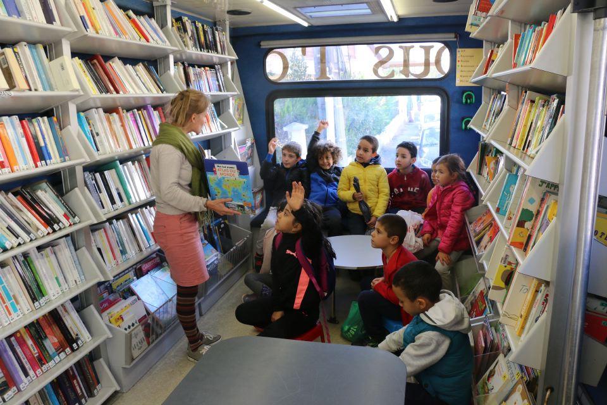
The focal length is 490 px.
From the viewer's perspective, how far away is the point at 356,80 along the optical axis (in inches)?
210

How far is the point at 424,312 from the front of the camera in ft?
7.36

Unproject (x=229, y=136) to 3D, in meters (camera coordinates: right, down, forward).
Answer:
(-0.70, -0.63, 4.64)

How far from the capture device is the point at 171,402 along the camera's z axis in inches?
45.1

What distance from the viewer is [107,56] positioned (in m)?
3.29

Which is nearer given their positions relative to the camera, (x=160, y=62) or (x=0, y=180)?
(x=0, y=180)

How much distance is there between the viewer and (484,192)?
3.25 meters

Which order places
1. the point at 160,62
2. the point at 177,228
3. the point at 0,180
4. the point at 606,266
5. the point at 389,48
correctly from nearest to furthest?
the point at 606,266 < the point at 0,180 < the point at 177,228 < the point at 160,62 < the point at 389,48

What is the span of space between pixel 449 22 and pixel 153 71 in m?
3.02

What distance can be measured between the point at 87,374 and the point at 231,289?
168 cm

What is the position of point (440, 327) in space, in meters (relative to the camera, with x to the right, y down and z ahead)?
(0.61, 0.55, 2.17)

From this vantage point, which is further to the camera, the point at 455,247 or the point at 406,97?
the point at 406,97

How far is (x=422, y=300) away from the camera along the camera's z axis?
7.54ft

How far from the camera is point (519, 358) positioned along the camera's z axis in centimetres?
182

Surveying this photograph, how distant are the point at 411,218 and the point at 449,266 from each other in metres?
0.63

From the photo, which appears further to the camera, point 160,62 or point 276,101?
point 276,101

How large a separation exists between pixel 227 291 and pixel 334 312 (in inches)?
42.4

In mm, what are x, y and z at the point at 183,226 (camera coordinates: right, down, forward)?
(-721, 146, 2928)

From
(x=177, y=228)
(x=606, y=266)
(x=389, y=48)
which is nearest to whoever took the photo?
(x=606, y=266)

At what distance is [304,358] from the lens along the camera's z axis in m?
1.30

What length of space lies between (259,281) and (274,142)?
162 cm

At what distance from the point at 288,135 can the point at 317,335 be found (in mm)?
3318

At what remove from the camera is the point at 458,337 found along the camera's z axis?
2.19 metres
